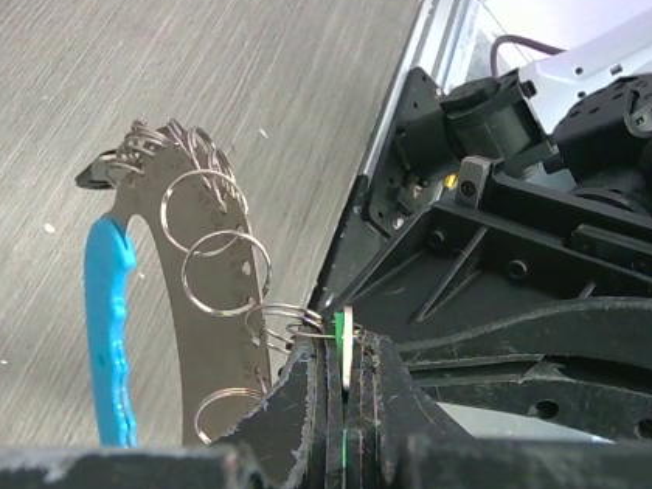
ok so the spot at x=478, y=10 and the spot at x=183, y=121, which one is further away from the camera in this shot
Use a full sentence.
Between the spot at x=478, y=10 and the spot at x=183, y=121, the more distant from the lens is the spot at x=478, y=10.

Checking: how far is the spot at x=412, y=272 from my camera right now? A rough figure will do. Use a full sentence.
Along the camera's viewing axis, the spot at x=412, y=272 is 19 cm out.

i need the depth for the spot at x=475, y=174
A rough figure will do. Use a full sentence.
The camera sees the spot at x=475, y=174 at a depth of 21 cm.

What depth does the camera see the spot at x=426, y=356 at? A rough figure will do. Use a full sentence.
From the lens, the spot at x=426, y=356 is about 17 cm away.

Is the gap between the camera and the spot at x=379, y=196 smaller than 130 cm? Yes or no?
yes

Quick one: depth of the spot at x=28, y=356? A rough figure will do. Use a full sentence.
The spot at x=28, y=356 lies at roughly 35 cm from the camera.

